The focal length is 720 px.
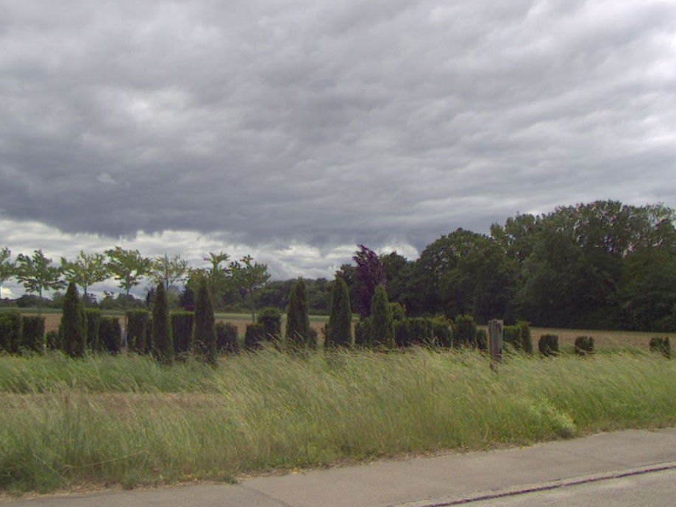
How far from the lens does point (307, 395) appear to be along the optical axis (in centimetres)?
847

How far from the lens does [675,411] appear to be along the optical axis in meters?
11.5

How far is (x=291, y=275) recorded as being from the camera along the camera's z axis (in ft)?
65.5

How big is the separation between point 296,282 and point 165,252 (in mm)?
9129

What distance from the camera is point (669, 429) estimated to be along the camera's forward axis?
10251 millimetres

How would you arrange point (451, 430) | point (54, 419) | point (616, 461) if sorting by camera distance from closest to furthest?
point (54, 419), point (616, 461), point (451, 430)

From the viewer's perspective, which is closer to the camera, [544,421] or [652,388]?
[544,421]

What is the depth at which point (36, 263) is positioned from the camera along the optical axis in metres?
26.3

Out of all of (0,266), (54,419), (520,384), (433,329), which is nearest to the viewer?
(54,419)

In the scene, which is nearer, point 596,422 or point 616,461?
point 616,461

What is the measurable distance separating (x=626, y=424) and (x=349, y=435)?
14.7ft

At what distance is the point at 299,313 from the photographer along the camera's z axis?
64.5ft

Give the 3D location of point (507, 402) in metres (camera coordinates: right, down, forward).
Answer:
(2.23, 1.92, 9.89)

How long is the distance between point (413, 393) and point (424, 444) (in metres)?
1.21

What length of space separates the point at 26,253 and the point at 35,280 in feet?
3.41

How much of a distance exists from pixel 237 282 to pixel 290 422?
67.5 ft

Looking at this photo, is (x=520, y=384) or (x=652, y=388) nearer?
(x=520, y=384)

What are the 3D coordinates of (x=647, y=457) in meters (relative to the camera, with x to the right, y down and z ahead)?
(3.36, 2.16, 8.28)

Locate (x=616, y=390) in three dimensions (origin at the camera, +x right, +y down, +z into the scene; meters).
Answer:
(4.29, 2.06, 11.77)

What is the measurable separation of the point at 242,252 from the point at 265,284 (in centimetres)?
156

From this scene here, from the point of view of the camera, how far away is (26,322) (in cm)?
2196

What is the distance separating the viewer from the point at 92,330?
20.5 metres

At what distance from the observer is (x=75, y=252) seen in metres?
26.5
